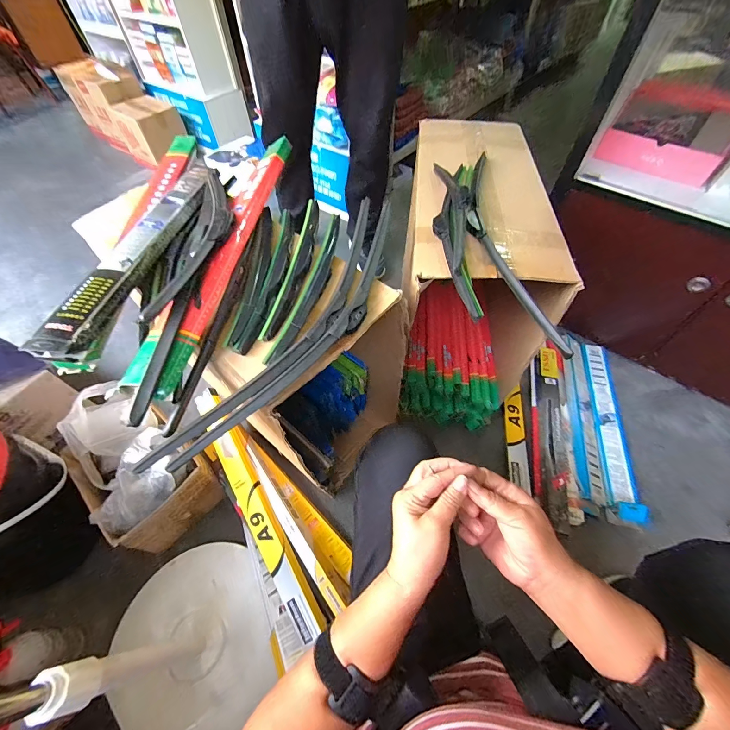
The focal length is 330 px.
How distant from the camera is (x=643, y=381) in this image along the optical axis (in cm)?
101.2

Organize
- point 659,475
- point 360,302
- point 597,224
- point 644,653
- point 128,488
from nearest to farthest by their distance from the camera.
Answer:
point 644,653 → point 360,302 → point 128,488 → point 659,475 → point 597,224

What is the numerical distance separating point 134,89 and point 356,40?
1.839 metres

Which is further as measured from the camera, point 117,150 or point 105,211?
point 117,150

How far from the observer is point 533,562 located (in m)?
0.292

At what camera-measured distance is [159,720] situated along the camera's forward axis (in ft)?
1.982

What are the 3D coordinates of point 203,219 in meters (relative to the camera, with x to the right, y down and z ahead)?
(-0.286, -0.258, 0.579)

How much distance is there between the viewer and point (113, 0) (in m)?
1.635

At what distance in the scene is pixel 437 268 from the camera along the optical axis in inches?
22.40

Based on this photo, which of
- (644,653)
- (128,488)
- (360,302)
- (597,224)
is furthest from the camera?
(597,224)

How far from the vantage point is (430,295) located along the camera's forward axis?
3.613ft

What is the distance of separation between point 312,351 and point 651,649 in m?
0.437

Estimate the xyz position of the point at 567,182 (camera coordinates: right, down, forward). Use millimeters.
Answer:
(563, -507, 908)

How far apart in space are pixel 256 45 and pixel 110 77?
1.705 metres

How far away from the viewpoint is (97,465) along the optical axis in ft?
2.510

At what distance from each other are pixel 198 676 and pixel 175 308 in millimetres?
723

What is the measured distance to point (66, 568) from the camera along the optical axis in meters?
0.693

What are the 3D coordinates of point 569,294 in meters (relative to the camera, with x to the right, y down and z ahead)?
(0.348, -0.120, 0.555)

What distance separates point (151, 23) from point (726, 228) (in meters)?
2.527

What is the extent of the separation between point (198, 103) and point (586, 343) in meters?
2.239

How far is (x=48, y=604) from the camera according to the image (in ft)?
2.167

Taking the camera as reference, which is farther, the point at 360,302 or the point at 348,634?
the point at 360,302
